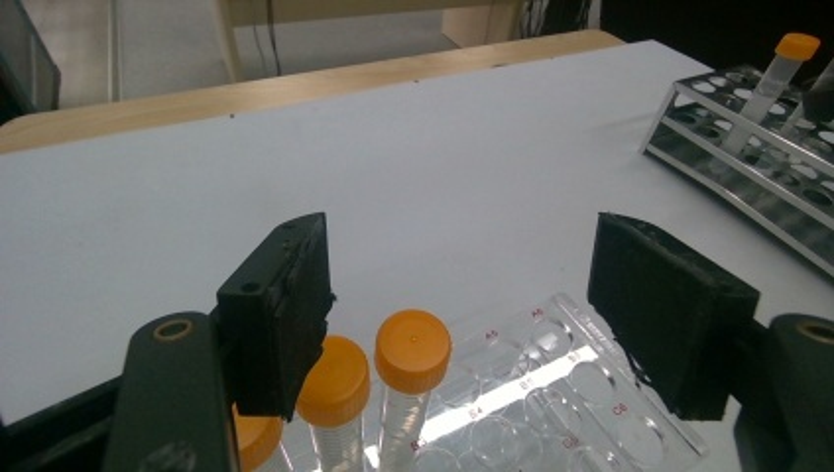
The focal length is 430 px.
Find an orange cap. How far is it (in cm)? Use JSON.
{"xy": [412, 354], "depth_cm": 11.3}
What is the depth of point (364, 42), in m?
2.146
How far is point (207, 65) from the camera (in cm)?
193.7
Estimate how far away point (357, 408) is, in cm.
10.8
